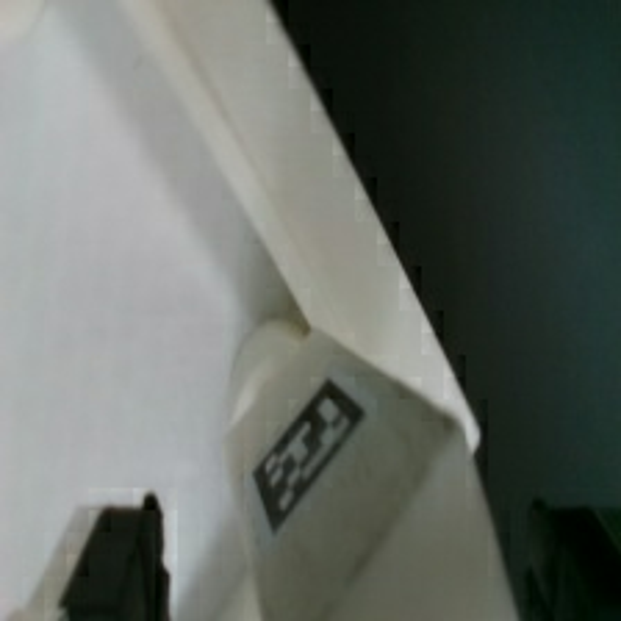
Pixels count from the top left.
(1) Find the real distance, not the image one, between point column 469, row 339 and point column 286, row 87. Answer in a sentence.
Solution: Measured in 3D, the distance from point column 469, row 339 to point column 286, row 87 is 9 centimetres.
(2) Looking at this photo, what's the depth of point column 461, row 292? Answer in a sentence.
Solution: From where the picture was taken, point column 461, row 292 is about 16 centimetres away.
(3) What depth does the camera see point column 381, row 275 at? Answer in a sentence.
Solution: The camera is separated from point column 381, row 275 by 13 centimetres.
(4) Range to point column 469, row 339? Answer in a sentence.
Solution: In this image, the depth of point column 469, row 339 is roughly 17 centimetres.
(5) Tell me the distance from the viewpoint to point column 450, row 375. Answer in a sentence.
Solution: Point column 450, row 375 sits 14 centimetres from the camera.
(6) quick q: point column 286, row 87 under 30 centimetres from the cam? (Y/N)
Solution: Y
